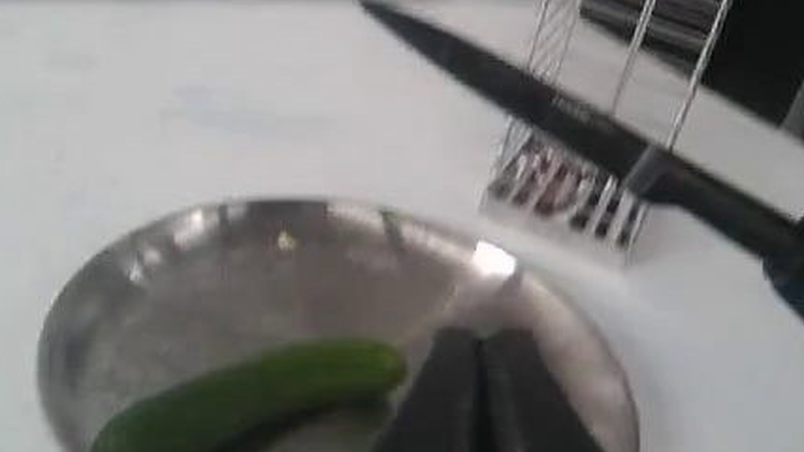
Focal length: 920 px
How far laterally do the gripper fingers have to travel to be aligned with the chilli in meters?
=> From here, 0.09 meters left.
State the up/down offset of the chilli from the gripper's pointing line in the gripper's own frame. Use meters.
=> Move 0.15 meters down.
How far does the hand have to reach forward to get level with the chilli in meters?
=> Close to 0.20 meters.
